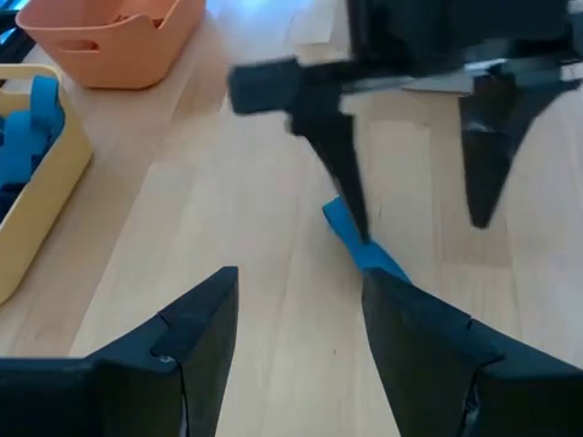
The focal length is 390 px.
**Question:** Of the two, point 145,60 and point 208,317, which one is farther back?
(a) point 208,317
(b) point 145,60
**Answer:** (b) point 145,60

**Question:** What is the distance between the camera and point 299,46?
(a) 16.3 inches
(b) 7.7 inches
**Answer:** (a) 16.3 inches

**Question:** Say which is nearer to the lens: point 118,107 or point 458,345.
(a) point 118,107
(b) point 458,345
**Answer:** (b) point 458,345

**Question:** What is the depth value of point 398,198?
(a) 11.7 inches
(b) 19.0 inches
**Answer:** (a) 11.7 inches

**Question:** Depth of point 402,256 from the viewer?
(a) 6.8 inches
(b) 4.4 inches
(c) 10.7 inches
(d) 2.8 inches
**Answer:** (c) 10.7 inches

